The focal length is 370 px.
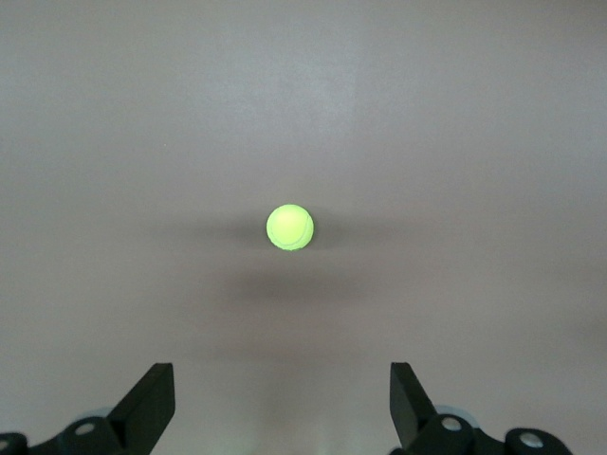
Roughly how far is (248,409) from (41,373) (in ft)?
1.044

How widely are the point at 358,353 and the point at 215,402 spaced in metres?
0.234

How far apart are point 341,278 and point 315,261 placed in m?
0.046

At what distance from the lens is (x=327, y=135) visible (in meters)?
0.473

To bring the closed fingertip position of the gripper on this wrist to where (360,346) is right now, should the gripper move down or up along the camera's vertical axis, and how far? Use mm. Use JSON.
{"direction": "down", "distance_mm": 110}

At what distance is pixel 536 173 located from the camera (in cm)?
48.8

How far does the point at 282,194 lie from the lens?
492 mm

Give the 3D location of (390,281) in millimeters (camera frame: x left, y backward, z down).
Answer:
(-120, -525, 71)

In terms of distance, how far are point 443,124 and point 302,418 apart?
0.482 metres

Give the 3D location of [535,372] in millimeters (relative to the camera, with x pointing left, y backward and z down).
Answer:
(-354, -563, 217)

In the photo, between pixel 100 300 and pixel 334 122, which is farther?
pixel 100 300

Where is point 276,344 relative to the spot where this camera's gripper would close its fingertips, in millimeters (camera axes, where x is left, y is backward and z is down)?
(34, -384, 106)

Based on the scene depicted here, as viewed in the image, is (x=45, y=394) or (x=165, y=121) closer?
(x=165, y=121)

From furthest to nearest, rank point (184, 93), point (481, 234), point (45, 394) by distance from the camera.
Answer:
point (45, 394)
point (481, 234)
point (184, 93)

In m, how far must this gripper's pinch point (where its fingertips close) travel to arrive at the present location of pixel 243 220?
0.353

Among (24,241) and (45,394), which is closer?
(24,241)

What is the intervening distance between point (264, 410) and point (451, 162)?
462mm

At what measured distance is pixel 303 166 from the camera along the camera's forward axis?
48.3cm

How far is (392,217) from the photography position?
502 mm

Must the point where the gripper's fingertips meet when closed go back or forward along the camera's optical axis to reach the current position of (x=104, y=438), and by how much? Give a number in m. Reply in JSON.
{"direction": "back", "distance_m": 0.064}

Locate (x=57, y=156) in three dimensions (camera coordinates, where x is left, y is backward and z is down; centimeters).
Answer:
(32.4, -47.5, -9.7)

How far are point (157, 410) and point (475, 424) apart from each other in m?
0.611

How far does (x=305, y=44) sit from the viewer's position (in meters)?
0.445

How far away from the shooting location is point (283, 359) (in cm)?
55.4

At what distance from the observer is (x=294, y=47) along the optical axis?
446 mm

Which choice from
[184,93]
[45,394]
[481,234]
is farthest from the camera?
[45,394]

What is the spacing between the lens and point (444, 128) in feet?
1.548
